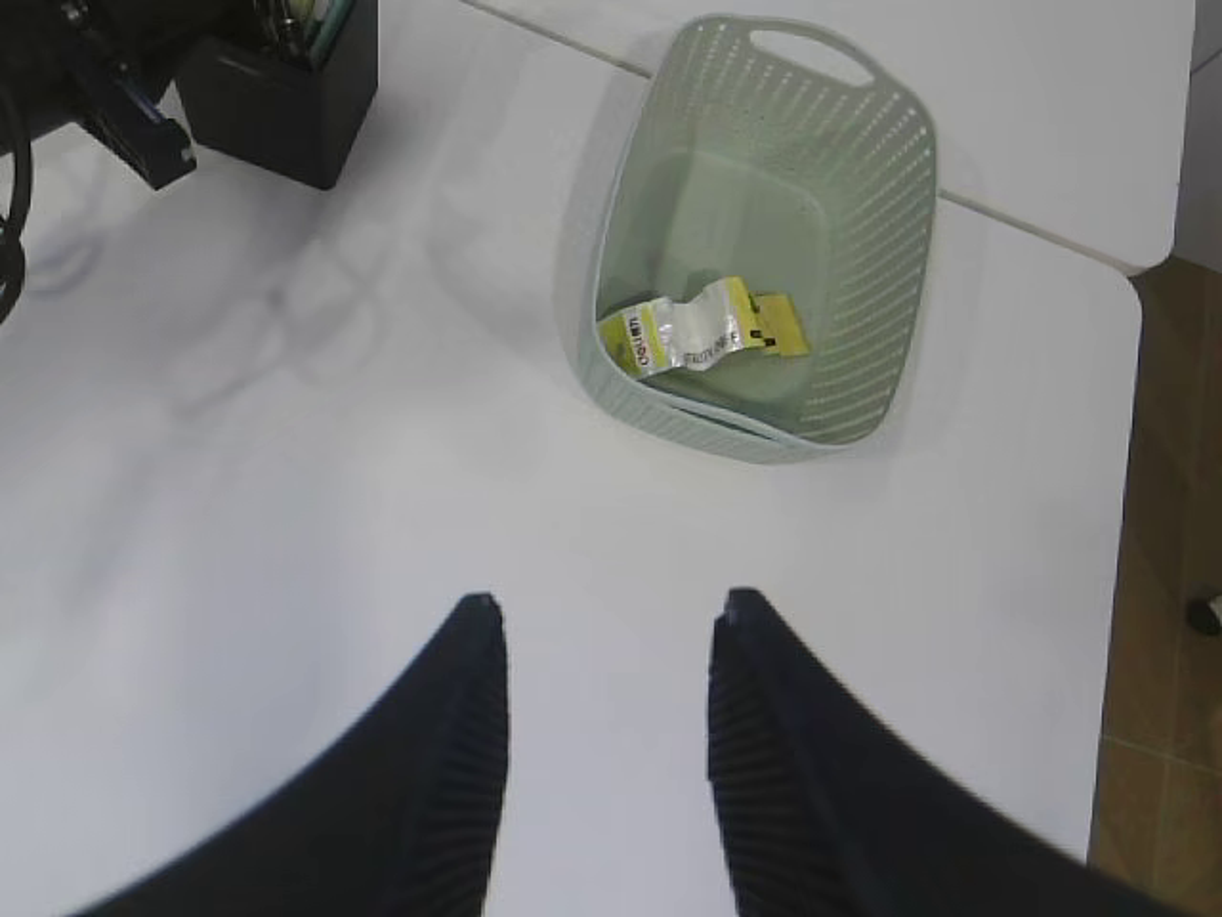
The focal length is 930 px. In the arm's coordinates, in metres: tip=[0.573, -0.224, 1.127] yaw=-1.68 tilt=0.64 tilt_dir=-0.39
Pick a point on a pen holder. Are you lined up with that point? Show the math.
Pen holder: at (270, 113)
Going straight down, the gripper lands at: (450, 603)
Gap right in the image ≈ -0.088 m
Gap up in the image ≈ 0.225 m
Image right, in the arm's axes = (cos(yaw), sin(yaw)) = (cos(-1.68), sin(-1.68)) = (-0.109, -0.994)
Image up, in the arm's axes = (-sin(yaw), cos(yaw)) = (0.994, -0.109)
Move = gap right × image right + gap up × image up = -0.088 × (-0.109, -0.994) + 0.225 × (0.994, -0.109) = (0.233, 0.063) m
New position = tip + move = (0.573, -0.224) + (0.233, 0.063) = (0.806, -0.161) m
Length of the move = √(0.233² + 0.063²) = 0.241 m
Lined up (within 0.02 m)? 0.241 ≥ 0.02, so no
